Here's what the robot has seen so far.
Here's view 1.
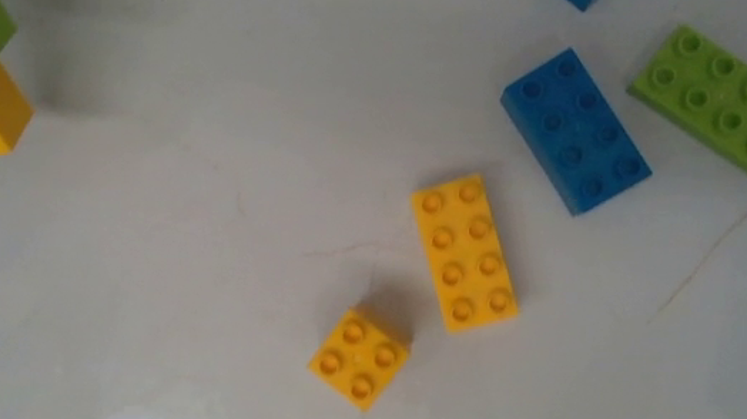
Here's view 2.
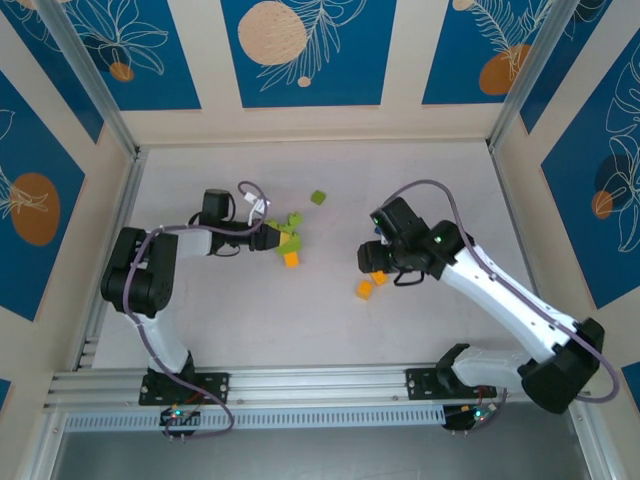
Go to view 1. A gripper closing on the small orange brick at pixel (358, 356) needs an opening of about 30 mm.
